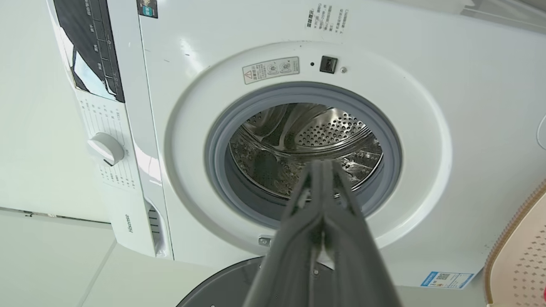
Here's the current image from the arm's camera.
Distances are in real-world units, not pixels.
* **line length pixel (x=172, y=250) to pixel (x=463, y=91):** 643 mm.
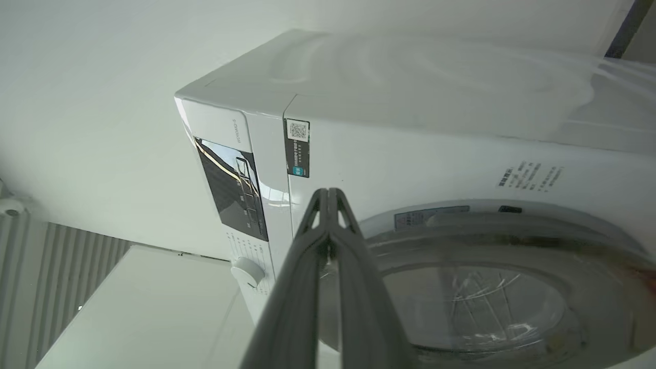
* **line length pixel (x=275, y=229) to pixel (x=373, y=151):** 181 mm.
